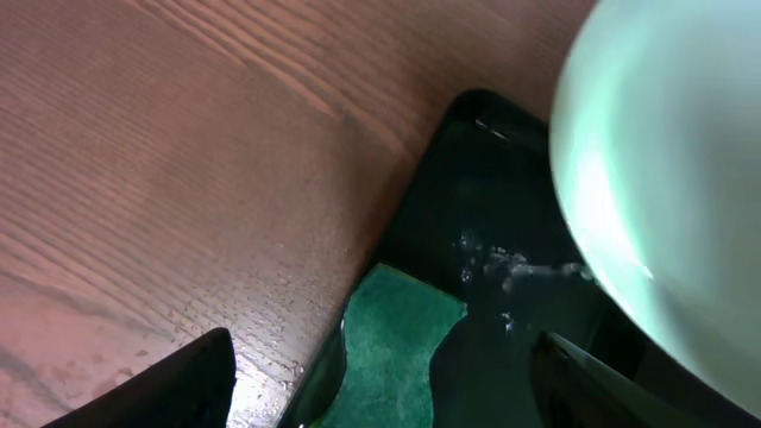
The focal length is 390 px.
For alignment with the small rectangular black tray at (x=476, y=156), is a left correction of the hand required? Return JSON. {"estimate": false}
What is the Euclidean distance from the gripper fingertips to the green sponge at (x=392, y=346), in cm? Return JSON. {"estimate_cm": 14.6}
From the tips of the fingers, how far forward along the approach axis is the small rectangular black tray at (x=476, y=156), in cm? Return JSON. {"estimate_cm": 20.3}
